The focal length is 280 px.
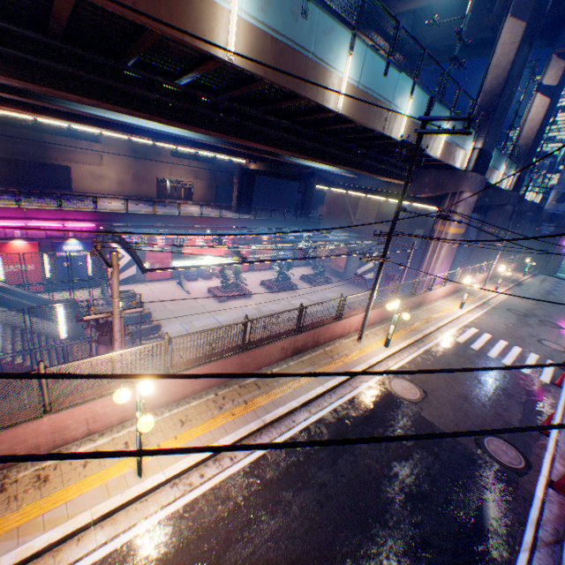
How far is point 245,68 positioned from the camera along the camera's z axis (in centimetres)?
834

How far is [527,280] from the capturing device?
35250 mm

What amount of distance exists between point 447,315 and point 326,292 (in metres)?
18.3

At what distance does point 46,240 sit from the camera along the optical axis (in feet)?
76.1

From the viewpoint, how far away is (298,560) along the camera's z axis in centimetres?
544

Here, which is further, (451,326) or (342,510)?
(451,326)

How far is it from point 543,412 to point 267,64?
16.0m

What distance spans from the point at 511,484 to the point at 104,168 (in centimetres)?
5109

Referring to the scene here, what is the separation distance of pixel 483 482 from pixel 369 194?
25.2 m

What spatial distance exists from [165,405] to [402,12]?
40605mm

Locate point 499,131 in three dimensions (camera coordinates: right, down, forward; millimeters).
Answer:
(16375, -11439, 21344)

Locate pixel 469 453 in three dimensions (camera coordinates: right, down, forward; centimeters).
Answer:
(563, 515, 852)

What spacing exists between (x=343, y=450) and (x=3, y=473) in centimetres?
773

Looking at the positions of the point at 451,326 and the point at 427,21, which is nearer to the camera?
the point at 451,326

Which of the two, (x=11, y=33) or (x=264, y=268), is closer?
(x=11, y=33)

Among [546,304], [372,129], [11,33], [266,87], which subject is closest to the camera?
[11,33]

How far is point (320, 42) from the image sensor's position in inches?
378

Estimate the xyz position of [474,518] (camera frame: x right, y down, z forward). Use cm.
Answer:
(457, 563, 673)

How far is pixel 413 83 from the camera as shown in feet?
44.6

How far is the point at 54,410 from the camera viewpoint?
602 cm

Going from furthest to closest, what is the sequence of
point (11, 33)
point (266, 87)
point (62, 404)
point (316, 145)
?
point (316, 145) > point (266, 87) > point (11, 33) > point (62, 404)

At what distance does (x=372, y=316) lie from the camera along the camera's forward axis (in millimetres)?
14734

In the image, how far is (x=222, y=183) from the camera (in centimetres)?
5356
